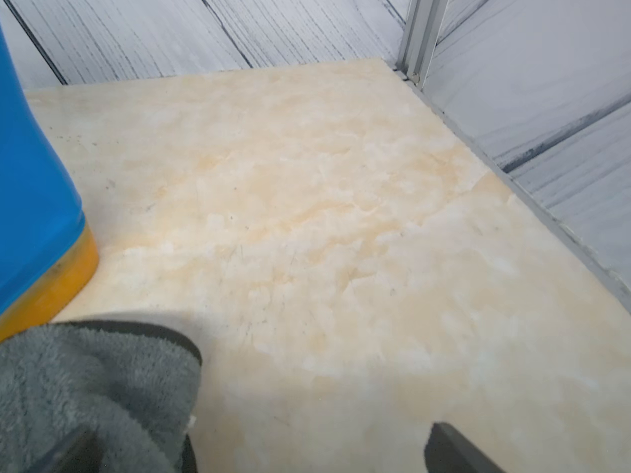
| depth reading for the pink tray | no pink tray visible |
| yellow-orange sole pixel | (39,294) |
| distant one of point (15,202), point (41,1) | point (41,1) |
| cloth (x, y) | (39,403) |
